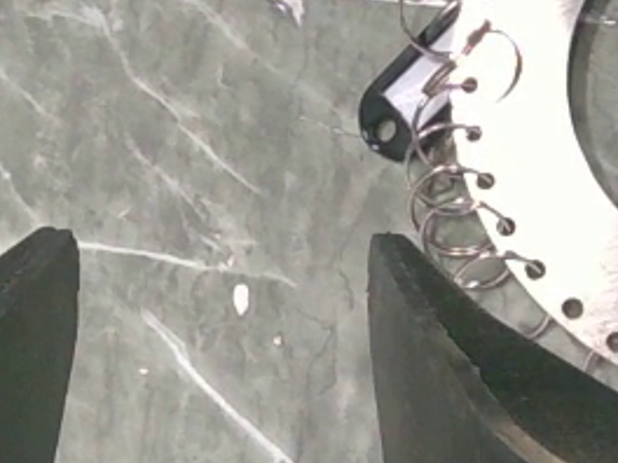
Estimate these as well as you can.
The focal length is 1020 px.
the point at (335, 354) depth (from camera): 0.261 m
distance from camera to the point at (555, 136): 0.233 m
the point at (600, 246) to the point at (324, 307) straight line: 0.071 m
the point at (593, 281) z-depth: 0.229 m
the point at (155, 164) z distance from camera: 0.290 m
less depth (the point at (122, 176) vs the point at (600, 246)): The point at (600, 246)
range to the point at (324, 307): 0.263 m
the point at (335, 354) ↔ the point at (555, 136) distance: 0.077 m
